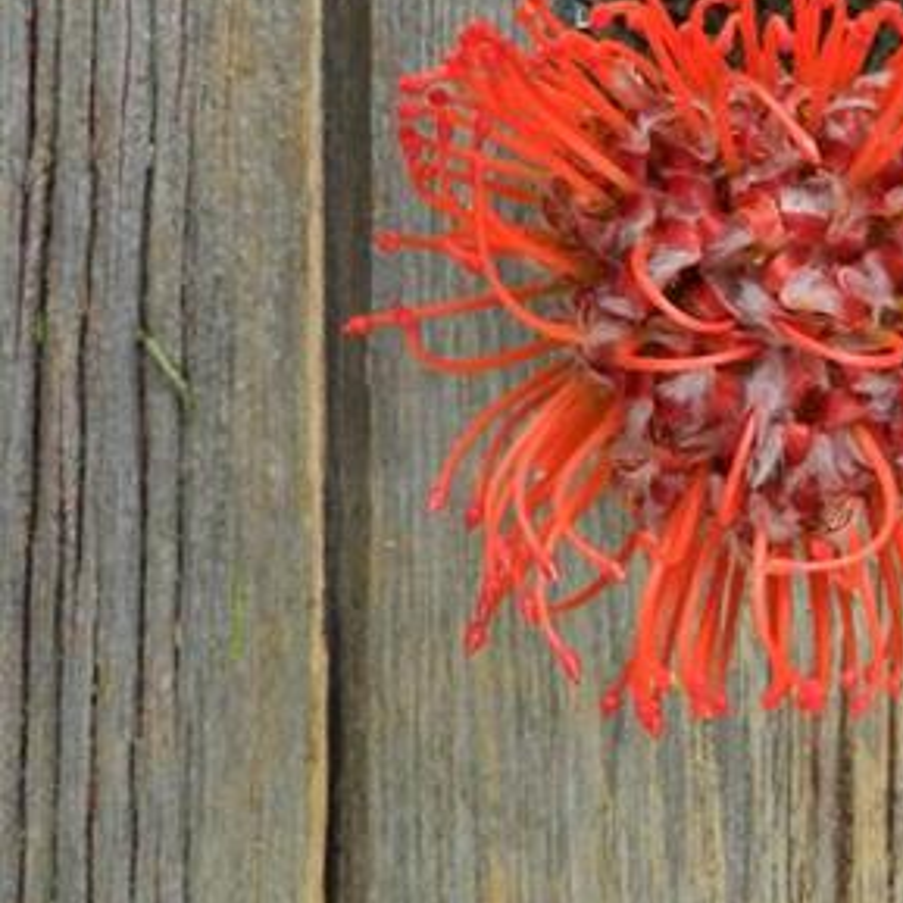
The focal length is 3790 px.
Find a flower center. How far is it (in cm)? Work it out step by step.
Location: (773, 314)
Edges: (767, 95), (779, 538)
Span in pixels = √((779 − 767)² + (538 − 95)²) = 443 px
Actual span ≈ 5.6 cm
Distance from the camera = focal length × actual span ÷ span in pixels = 3790 × 5.6 ÷ 443 = 47.9 cm
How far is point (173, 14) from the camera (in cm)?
57.6
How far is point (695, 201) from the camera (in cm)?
48.0
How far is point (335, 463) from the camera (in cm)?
58.8
